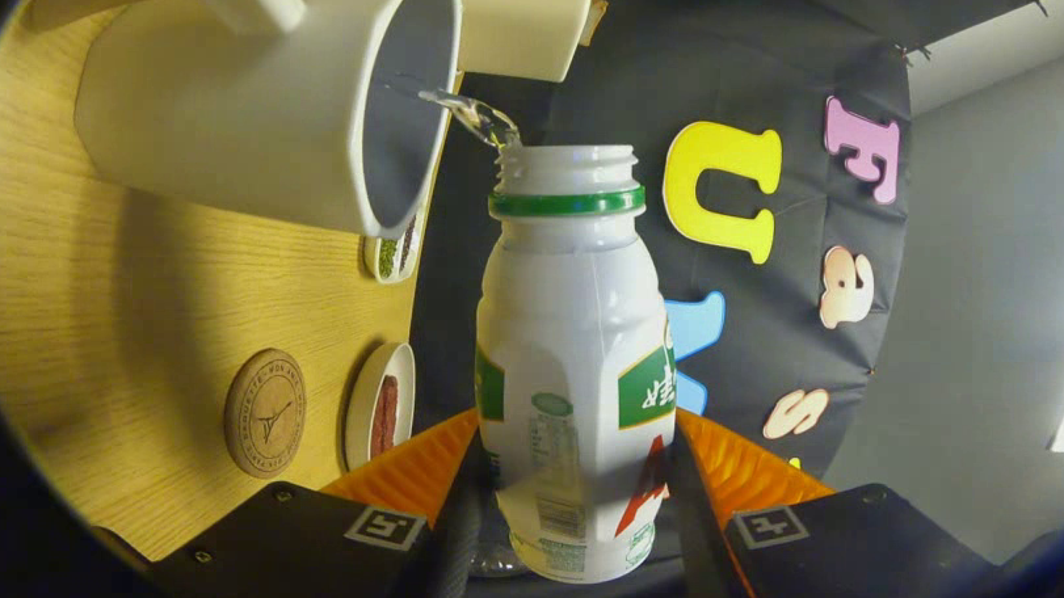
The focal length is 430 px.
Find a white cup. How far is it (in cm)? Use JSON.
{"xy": [238, 116], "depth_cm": 7.8}
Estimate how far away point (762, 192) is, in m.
1.002
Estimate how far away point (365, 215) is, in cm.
10.4
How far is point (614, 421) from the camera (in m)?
0.098
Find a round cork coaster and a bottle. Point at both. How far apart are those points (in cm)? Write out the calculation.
Round cork coaster: pixel (266, 391), depth ≈ 20.4 cm
Bottle: pixel (576, 394), depth ≈ 9.5 cm
Difference across the image ≈ 21.3 cm
Depth difference = 20.4 − 9.5 = 10.9 cm
Total distance = √(difference across the image² + depth difference²) = √(21.3² + 10.9²) = 23.9 cm
